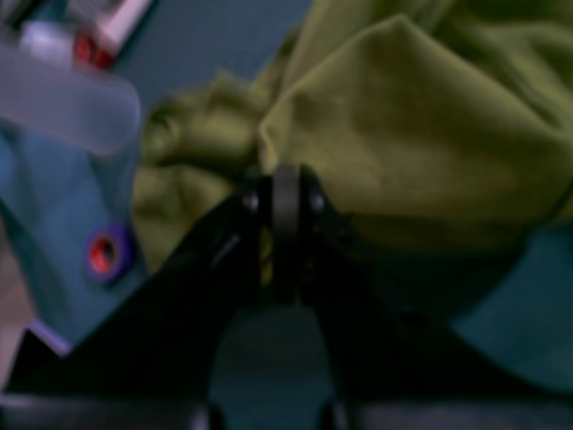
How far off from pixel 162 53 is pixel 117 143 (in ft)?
0.32

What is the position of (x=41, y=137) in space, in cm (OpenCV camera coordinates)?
(-28.3, -9.0, 36.8)

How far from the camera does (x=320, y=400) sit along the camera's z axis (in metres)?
0.24

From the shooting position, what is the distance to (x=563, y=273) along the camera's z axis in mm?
193

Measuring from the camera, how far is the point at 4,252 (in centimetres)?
37.3

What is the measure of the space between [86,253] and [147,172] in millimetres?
116

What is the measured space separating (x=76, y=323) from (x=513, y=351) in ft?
1.26

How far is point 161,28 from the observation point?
0.31 meters

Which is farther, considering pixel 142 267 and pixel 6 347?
pixel 6 347

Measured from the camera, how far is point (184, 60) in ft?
0.99

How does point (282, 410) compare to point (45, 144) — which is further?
point (45, 144)

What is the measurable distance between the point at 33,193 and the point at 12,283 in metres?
0.11

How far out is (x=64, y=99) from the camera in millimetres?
258

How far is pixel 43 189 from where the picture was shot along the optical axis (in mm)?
360

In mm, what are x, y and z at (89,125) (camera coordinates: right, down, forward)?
(-173, -78, 281)

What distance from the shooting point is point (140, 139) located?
1.028 feet

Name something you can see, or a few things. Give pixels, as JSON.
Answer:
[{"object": "t-shirt", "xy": [429, 137]}]

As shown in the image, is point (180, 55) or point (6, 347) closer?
point (180, 55)
